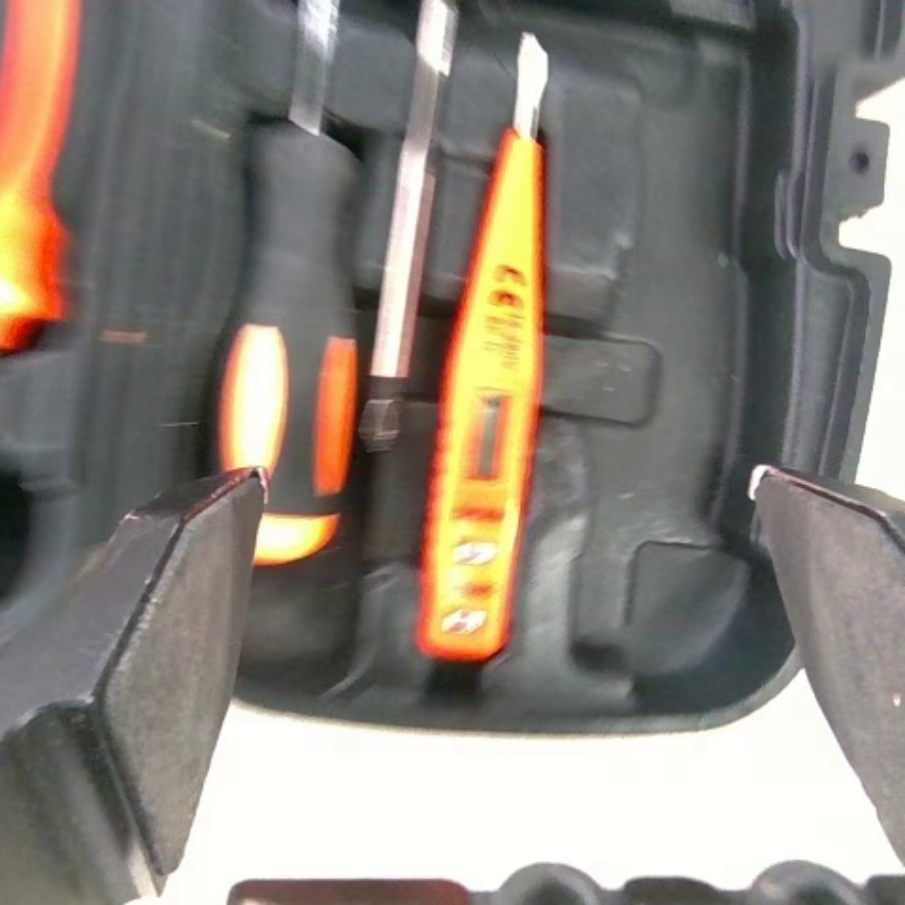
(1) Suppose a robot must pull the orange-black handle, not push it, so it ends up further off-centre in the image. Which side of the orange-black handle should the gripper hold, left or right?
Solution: left
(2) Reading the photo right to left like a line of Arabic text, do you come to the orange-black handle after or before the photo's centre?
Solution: after
